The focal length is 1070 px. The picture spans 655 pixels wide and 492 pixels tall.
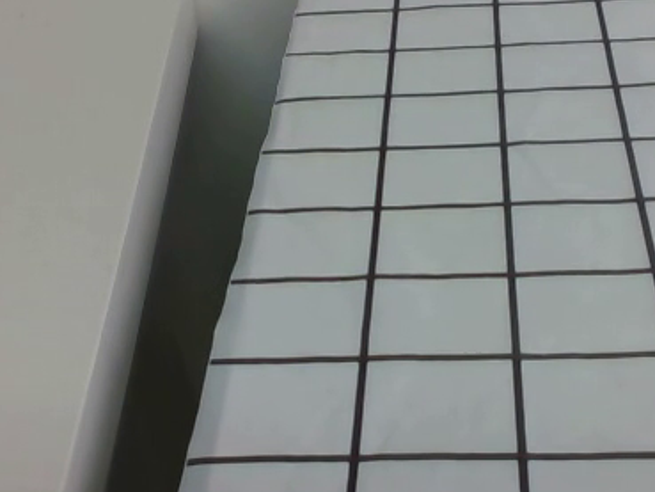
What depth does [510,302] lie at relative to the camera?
0.367 m

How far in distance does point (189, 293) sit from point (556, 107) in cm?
34.0

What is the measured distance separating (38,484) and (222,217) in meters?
0.377

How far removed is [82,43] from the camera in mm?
545

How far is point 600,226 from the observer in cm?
39.5

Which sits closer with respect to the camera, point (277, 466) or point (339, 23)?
point (277, 466)

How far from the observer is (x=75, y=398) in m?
0.353

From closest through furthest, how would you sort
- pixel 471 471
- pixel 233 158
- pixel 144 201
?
pixel 471 471 → pixel 144 201 → pixel 233 158

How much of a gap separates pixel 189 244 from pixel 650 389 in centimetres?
42.3

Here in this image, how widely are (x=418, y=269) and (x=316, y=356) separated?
55 millimetres

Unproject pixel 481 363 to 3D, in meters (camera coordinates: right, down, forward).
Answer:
(0.050, 0.038, 0.346)

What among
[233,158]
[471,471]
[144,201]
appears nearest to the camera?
[471,471]

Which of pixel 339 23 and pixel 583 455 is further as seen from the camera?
pixel 339 23

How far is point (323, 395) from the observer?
342mm

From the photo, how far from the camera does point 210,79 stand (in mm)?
631

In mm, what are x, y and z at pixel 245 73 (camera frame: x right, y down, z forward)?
(-47, -99, 627)

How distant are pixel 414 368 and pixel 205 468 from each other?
0.074 metres

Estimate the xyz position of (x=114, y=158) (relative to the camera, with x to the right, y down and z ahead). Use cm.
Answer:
(-9.0, -3.7, 46.3)

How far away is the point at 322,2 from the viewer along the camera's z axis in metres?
0.554

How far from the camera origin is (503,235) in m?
0.396

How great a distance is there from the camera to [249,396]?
1.132ft

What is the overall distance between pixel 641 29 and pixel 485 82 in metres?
0.084

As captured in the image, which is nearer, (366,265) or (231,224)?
(366,265)
